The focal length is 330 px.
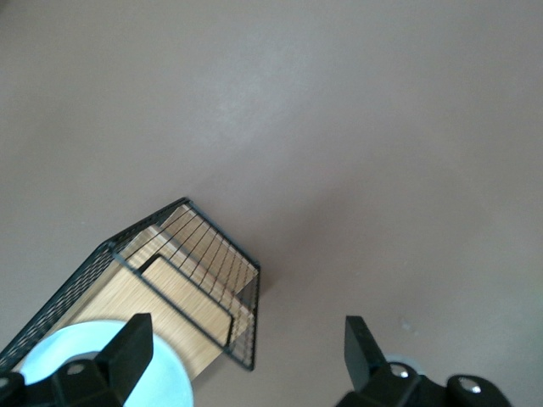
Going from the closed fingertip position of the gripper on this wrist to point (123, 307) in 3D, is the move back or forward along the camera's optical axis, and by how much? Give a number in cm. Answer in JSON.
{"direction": "forward", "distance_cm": 18.6}

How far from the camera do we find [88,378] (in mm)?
102

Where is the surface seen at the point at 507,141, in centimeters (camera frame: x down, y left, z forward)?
(-9.5, -34.9, 48.4)

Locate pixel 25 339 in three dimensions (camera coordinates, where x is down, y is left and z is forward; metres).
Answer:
(0.127, 0.233, 0.306)

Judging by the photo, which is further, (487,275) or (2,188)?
(487,275)

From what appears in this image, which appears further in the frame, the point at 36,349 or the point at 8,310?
the point at 8,310

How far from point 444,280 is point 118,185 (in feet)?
1.723

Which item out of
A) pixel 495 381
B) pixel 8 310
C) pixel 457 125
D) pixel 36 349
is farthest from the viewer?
pixel 495 381

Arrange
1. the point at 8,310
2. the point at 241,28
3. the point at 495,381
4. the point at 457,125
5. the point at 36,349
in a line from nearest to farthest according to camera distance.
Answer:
the point at 36,349
the point at 241,28
the point at 457,125
the point at 8,310
the point at 495,381

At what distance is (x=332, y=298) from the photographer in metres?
0.522

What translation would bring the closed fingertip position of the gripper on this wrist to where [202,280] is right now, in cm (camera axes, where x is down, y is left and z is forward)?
(1.7, 6.2, 17.0)

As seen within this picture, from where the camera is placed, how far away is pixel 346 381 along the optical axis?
54.9 centimetres

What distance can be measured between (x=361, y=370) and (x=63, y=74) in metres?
0.525

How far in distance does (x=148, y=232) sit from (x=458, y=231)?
1.478 ft

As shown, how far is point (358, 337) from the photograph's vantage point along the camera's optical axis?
12.6 cm

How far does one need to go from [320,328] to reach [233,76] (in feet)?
1.342

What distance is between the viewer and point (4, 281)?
0.504m

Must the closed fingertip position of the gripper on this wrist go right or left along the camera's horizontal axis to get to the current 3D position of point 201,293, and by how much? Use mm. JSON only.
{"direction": "left", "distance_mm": 66}

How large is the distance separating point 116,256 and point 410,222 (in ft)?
1.364

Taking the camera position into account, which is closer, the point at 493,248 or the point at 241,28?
the point at 241,28

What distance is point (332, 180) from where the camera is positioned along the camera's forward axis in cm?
48.8

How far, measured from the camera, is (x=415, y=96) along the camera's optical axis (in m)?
0.469

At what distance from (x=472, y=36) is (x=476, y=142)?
0.149 meters

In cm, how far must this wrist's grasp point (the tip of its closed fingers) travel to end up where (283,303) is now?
37.2

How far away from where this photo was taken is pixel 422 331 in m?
0.537

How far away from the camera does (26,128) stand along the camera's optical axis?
0.464 metres

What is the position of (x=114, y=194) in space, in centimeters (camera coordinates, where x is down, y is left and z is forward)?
(-1.5, 23.5, 48.4)
